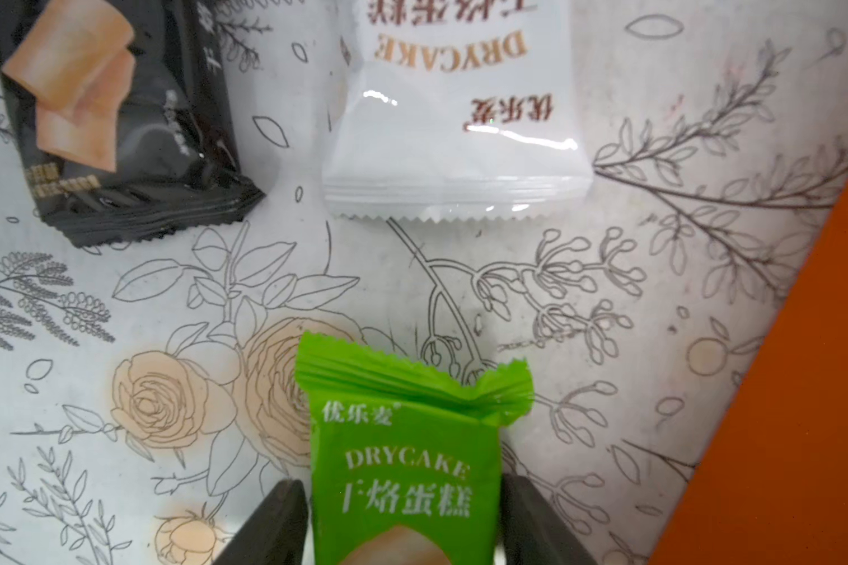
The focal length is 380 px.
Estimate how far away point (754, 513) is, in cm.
7.6
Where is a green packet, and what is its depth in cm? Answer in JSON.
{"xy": [407, 442], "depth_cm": 8.2}
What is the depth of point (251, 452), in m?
0.101
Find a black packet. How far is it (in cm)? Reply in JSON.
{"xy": [114, 87], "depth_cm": 7.5}
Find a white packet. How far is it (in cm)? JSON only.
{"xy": [451, 87], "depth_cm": 7.1}
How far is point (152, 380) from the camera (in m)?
0.101
